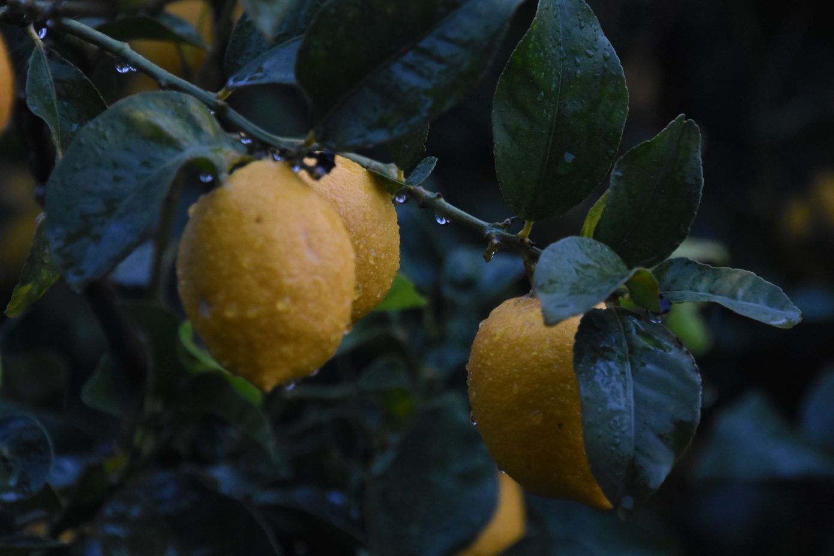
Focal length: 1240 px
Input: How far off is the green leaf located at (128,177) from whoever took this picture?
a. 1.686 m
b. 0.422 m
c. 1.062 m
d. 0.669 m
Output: b. 0.422 m
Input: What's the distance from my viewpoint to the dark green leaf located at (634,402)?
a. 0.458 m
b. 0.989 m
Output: a. 0.458 m
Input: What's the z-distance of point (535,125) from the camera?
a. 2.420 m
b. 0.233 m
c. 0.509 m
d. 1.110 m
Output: c. 0.509 m
